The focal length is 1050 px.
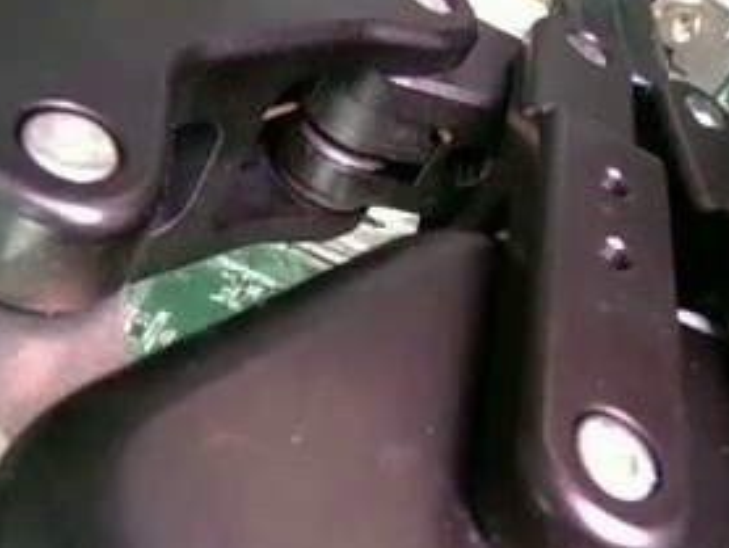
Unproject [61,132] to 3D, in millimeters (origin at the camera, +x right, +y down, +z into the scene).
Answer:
(-20, -9, 71)

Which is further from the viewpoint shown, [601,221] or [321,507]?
[601,221]

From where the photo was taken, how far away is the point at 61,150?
0.230 feet

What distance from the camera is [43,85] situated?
7.4 centimetres

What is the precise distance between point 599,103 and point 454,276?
0.033 meters

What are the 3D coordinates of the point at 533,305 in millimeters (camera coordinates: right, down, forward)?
(12, 2, 71)

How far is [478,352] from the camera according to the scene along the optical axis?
73 mm

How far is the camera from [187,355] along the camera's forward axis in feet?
0.213

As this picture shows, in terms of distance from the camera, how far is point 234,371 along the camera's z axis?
6.4cm

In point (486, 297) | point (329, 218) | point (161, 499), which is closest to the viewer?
point (161, 499)

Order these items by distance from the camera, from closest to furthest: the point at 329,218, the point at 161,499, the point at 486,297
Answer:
the point at 161,499, the point at 486,297, the point at 329,218

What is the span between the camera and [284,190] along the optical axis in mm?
108

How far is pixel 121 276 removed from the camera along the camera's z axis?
7.6 centimetres

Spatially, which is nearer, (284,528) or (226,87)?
(284,528)

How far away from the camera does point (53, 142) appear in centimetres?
7.0

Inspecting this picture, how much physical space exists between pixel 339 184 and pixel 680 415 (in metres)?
0.049

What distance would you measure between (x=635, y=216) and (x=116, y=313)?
41 millimetres

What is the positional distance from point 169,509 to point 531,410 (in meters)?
0.022

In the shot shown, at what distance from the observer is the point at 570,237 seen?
0.078 meters

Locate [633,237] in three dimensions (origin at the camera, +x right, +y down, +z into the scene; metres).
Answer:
(0.021, -0.003, 0.082)

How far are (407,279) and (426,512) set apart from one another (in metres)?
0.021
